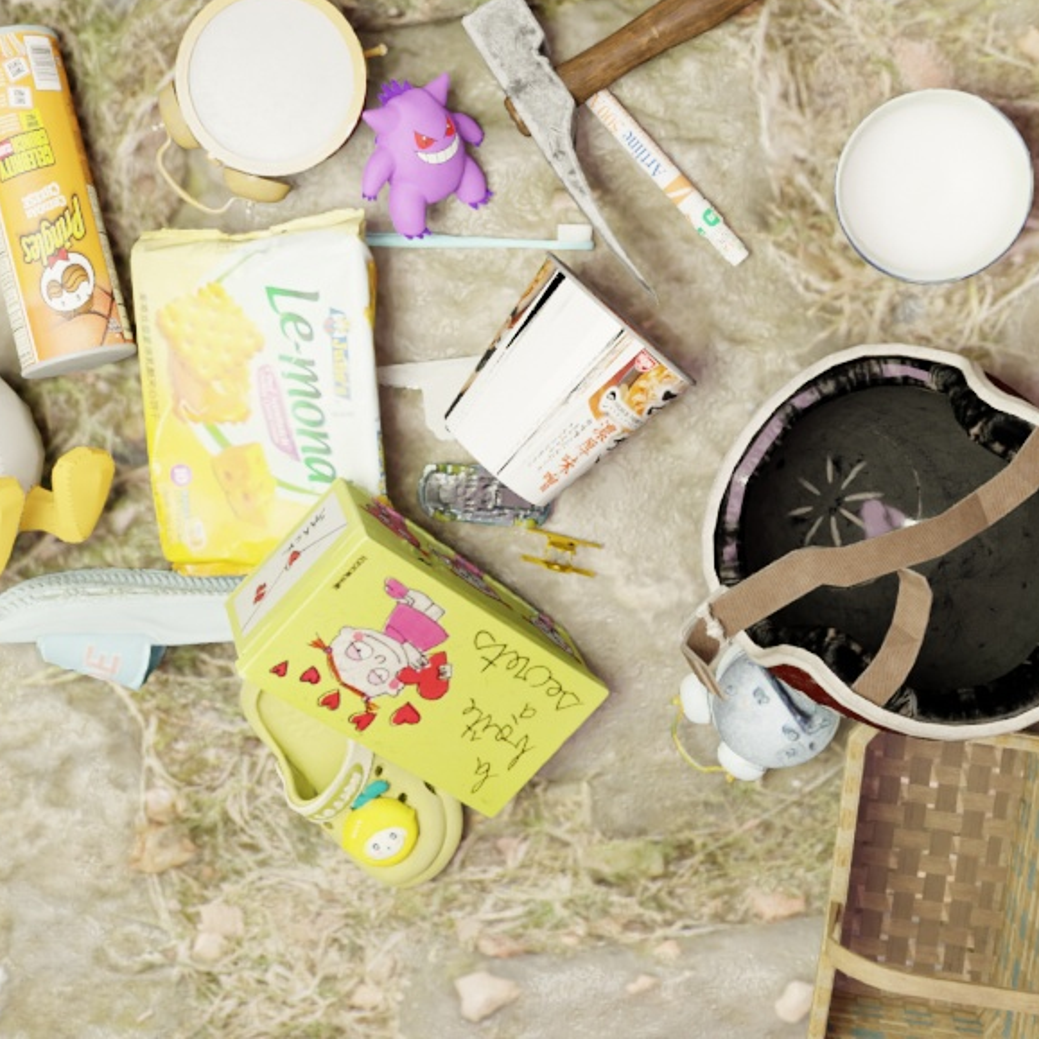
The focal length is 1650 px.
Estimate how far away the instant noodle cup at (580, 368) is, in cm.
102.9
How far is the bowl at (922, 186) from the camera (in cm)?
102.0
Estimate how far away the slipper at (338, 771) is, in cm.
110.0
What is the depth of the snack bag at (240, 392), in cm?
107.4
